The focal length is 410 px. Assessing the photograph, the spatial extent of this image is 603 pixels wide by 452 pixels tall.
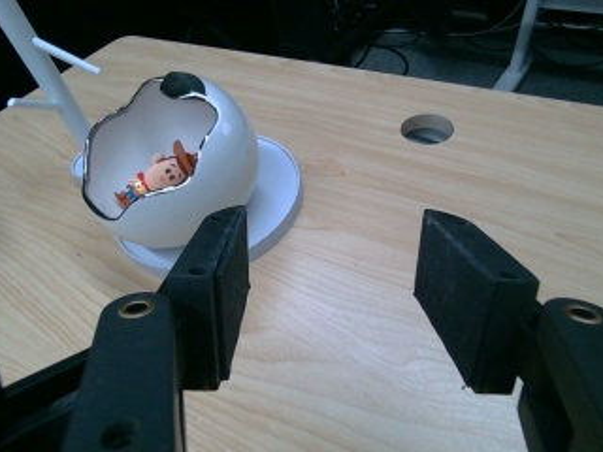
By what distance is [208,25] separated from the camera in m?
1.434

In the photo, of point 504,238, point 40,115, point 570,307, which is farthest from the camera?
point 40,115

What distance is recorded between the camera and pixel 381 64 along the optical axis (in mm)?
1681

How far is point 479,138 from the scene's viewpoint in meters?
0.376

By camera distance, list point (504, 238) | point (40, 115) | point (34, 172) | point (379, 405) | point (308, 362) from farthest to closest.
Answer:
point (40, 115) → point (34, 172) → point (504, 238) → point (308, 362) → point (379, 405)

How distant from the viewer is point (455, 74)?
5.116ft

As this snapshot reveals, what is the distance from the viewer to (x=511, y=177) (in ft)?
1.109

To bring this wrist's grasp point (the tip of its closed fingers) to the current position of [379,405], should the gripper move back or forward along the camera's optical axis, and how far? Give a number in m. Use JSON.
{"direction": "forward", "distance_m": 0.125}

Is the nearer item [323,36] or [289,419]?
[289,419]

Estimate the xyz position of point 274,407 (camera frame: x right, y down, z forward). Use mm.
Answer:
(-16, 109, 246)

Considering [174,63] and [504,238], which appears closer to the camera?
[504,238]

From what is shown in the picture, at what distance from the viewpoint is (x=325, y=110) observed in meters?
0.444

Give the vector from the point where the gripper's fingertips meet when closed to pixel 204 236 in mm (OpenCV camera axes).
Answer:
(-30, -4, -22)

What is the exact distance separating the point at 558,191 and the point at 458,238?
29.0 centimetres

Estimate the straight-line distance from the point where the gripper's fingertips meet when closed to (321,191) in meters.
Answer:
0.252

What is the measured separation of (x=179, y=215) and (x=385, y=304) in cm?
15.0

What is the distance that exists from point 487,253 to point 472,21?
2.020m

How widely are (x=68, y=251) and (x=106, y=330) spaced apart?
1.136 feet

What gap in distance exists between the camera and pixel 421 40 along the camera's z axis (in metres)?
1.759

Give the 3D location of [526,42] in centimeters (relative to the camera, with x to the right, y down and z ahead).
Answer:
(76.9, -62.8, 139.0)

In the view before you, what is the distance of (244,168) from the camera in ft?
0.934

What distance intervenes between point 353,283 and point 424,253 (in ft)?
0.640

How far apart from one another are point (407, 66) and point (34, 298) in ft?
5.322

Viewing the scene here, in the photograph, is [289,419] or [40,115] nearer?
[289,419]

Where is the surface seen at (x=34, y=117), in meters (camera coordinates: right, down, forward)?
(-0.352, -0.143, 0.536)

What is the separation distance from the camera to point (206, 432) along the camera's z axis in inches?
9.54

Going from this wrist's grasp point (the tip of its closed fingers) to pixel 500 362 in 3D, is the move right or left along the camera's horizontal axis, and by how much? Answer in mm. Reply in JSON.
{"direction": "right", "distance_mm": 29}
